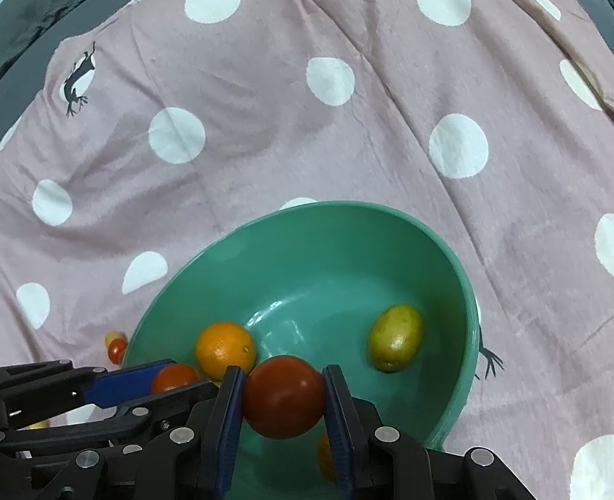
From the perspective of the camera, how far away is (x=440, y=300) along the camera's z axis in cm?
17.2

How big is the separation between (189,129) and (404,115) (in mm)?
243

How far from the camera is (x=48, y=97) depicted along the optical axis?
30.4 cm

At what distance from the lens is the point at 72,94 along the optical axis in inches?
11.97

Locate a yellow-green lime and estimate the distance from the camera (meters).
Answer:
(396, 337), 0.180 meters

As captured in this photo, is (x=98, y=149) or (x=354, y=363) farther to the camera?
(x=98, y=149)

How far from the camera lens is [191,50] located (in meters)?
0.303

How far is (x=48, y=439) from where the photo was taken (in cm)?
6.5

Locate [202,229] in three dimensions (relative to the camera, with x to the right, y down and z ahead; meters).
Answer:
(-0.128, -0.027, 0.384)

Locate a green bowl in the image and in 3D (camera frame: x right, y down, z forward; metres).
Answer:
(453, 268), at (0.070, 0.007, 0.143)

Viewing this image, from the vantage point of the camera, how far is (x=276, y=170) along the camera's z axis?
37.9cm

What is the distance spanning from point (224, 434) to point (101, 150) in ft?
1.242

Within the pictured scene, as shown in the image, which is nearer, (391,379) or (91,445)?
(91,445)

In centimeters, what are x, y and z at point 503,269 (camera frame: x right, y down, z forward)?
(16.9, 1.1, 24.0)

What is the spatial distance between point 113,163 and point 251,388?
35.3 centimetres

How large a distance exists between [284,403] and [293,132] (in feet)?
1.102

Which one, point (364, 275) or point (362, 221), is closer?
point (362, 221)

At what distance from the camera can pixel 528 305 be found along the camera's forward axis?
0.208 meters

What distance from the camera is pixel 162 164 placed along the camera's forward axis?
34.8 cm
